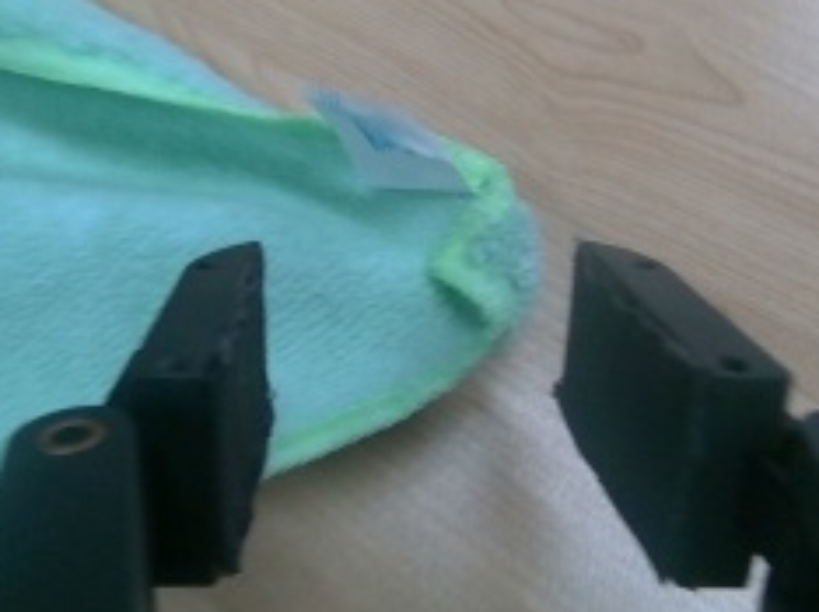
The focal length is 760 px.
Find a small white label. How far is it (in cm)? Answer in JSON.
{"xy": [397, 152], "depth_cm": 16.2}
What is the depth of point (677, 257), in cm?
15.7
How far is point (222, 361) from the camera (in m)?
0.075
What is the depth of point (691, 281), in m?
0.154
